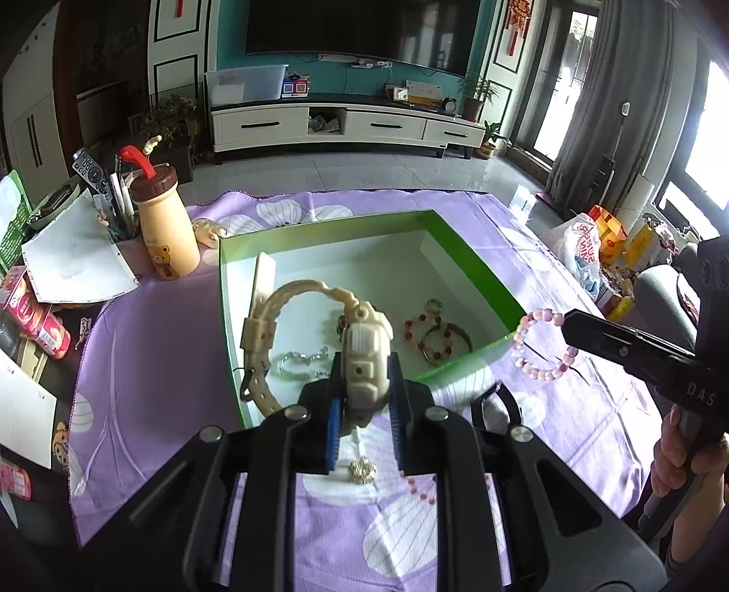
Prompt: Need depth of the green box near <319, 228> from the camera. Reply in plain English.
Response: From the viewpoint of this photo, the green box near <319, 228> is 31.3 cm away.

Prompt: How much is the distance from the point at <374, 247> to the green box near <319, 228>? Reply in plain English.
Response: The green box near <319, 228> lies at a distance from the point at <374, 247> of about 8.7 cm.

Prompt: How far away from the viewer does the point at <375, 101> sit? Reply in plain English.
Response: The point at <375, 101> appears at a camera distance of 159.3 cm.

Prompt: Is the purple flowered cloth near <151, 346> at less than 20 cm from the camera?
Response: no

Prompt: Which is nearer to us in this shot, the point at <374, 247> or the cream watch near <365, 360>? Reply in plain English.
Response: For the point at <374, 247> versus the cream watch near <365, 360>, closer to the camera is the cream watch near <365, 360>.

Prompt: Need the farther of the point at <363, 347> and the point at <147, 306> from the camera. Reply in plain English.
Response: In terms of distance to the camera, between the point at <363, 347> and the point at <147, 306> the larger belongs to the point at <147, 306>.

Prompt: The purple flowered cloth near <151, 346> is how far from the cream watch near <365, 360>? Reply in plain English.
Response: In the real scene, the cream watch near <365, 360> and the purple flowered cloth near <151, 346> are separated by 28.4 cm, point to point.

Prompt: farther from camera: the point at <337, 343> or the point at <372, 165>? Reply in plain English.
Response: Seen from the camera, of the point at <337, 343> and the point at <372, 165> the further one is the point at <372, 165>.

